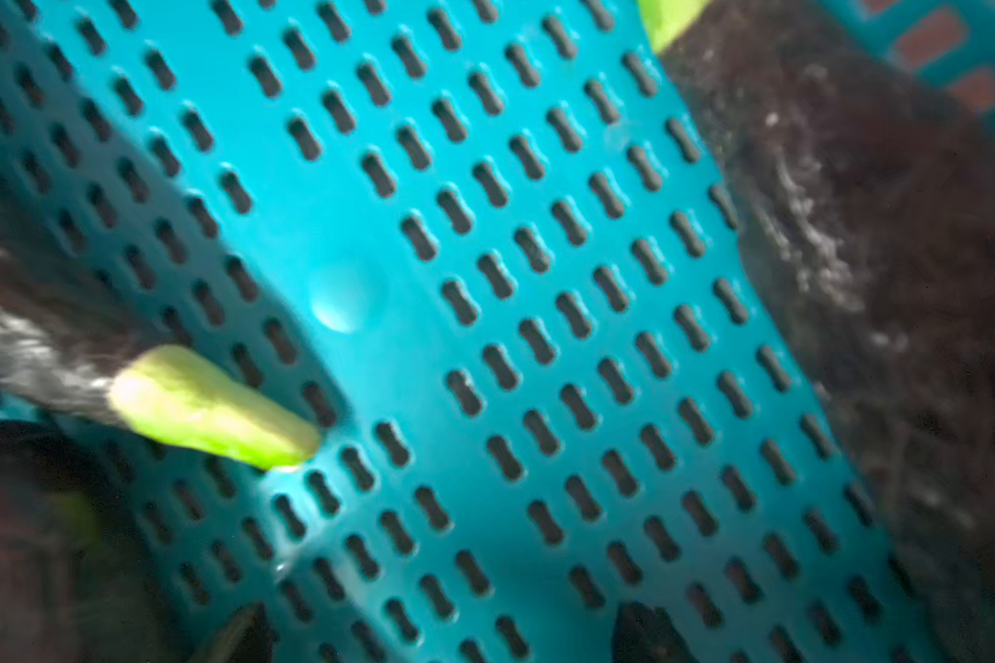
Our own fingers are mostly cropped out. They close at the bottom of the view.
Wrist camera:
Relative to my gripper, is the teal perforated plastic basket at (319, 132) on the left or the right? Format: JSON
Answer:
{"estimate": "left"}
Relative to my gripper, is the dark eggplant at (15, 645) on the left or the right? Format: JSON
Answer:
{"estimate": "left"}
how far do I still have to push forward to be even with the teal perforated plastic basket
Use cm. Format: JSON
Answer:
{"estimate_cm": 5.0}
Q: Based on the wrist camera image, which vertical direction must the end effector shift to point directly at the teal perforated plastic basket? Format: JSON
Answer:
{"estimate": "up"}
